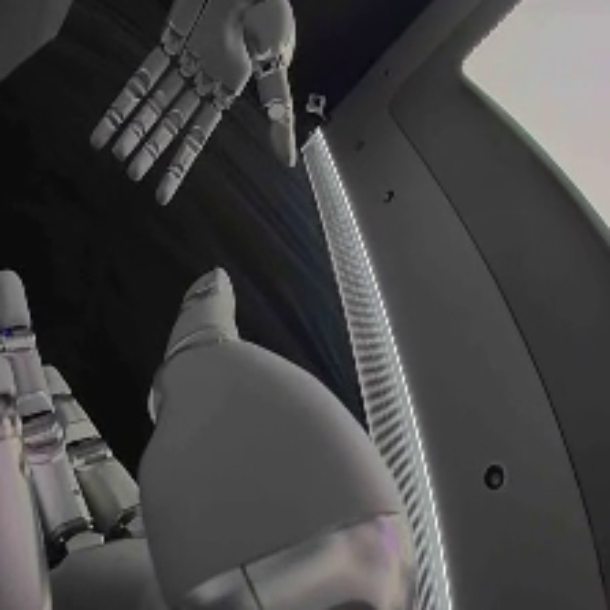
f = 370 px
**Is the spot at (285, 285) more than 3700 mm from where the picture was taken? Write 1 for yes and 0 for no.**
0

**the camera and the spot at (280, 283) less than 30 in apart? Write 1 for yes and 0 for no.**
0

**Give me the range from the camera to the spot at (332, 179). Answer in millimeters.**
Approximately 2796 mm

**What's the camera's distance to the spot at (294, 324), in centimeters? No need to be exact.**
Approximately 150 cm

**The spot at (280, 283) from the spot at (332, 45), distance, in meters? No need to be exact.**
Approximately 1.92 m

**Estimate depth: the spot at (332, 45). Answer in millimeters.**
Approximately 2665 mm

